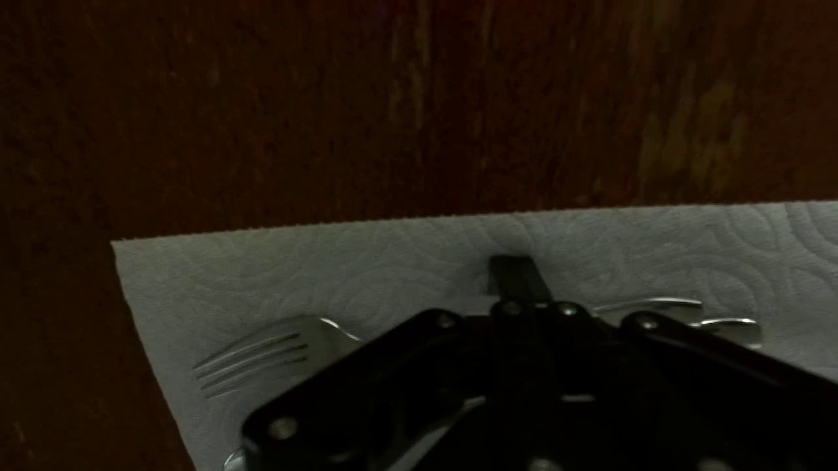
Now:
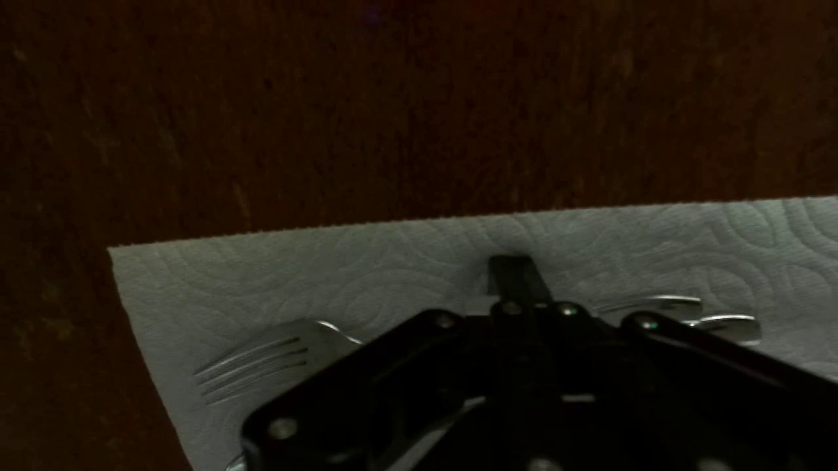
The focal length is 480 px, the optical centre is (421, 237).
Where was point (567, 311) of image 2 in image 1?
on the gripper
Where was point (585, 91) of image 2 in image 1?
out of view
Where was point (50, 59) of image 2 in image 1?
out of view
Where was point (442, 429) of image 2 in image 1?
on the gripper
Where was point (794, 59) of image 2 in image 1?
out of view
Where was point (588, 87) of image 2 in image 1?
out of view
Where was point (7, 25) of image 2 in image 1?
out of view
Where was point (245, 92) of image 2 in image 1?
out of view
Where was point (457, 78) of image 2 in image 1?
out of view
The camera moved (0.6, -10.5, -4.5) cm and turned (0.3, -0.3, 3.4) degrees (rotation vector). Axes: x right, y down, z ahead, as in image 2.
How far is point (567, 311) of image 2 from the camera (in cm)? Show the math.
Match in image 1: it moves with the camera, so can't triangulate
Estimated depth ~ 12.6 cm
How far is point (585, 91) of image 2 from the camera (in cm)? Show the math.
Match in image 1: out of view, so can't triangulate
Estimated depth ~ 14.2 cm
